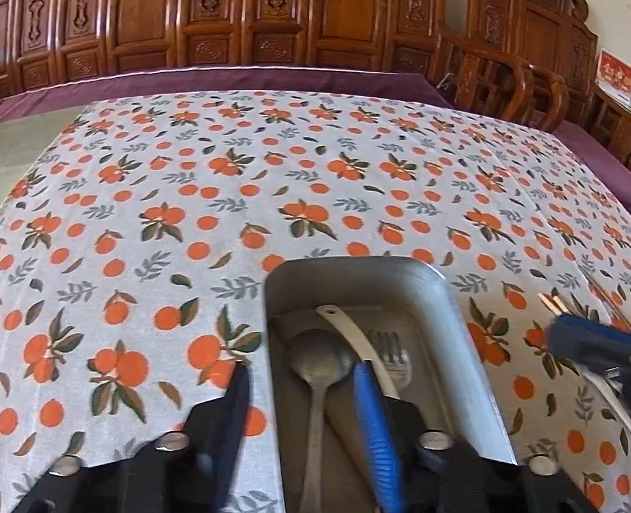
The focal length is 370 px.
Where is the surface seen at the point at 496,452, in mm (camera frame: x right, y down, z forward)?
(102, 106, 164)

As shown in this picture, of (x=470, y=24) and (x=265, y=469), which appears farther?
(x=470, y=24)

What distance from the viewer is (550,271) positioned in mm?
345

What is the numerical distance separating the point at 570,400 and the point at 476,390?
0.13 metres

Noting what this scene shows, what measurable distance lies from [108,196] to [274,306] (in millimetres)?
246

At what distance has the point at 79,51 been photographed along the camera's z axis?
979 millimetres

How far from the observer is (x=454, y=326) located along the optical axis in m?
0.22

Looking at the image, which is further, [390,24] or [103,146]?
[390,24]

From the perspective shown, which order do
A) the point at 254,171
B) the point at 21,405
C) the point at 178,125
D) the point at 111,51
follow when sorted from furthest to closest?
the point at 111,51 > the point at 178,125 > the point at 254,171 > the point at 21,405

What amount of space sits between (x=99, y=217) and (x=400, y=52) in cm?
118.8

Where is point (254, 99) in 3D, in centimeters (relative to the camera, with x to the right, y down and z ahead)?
(-10.0, -26.5, 57.3)

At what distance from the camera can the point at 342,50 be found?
1126 mm

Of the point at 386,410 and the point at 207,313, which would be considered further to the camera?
the point at 207,313

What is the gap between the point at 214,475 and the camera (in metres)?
0.07

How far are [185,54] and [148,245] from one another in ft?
3.51

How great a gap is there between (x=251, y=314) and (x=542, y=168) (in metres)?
0.56

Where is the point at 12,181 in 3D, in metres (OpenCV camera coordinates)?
(-0.410, -0.111, 0.366)

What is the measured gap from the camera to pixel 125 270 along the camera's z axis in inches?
11.09

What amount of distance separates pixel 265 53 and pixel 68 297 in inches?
44.20

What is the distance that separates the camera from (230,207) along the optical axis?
0.35m

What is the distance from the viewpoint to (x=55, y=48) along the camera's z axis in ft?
3.10

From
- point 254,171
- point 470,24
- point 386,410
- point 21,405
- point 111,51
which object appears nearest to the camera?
point 386,410

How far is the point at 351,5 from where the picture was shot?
1041 millimetres
